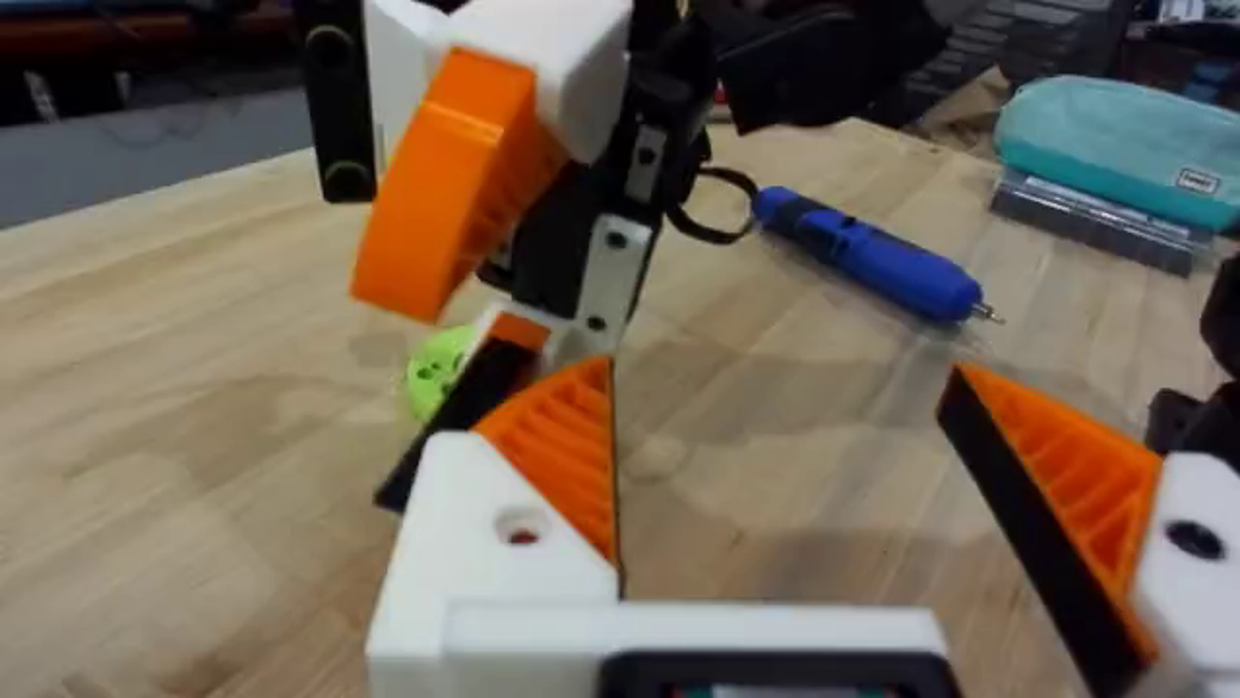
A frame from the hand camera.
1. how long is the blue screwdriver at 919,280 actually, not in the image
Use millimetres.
About 217 mm.
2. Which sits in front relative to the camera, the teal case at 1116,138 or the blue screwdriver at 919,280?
The blue screwdriver.
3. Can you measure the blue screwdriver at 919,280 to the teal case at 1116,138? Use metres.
About 0.347 m.
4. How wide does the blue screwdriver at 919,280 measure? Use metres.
About 0.043 m.
